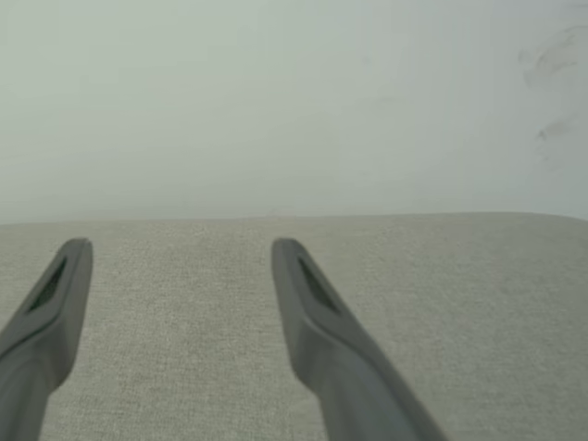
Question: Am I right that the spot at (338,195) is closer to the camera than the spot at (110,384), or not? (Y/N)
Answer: N

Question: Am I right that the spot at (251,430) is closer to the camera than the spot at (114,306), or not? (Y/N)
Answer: Y

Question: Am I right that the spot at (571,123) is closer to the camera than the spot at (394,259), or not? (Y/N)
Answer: N

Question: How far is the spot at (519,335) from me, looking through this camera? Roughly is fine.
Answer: approx. 35 cm

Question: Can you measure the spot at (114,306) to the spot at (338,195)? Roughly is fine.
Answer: approx. 42 cm

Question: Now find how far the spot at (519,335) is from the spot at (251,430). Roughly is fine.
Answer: approx. 20 cm

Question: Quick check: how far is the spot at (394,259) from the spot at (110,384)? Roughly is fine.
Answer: approx. 26 cm

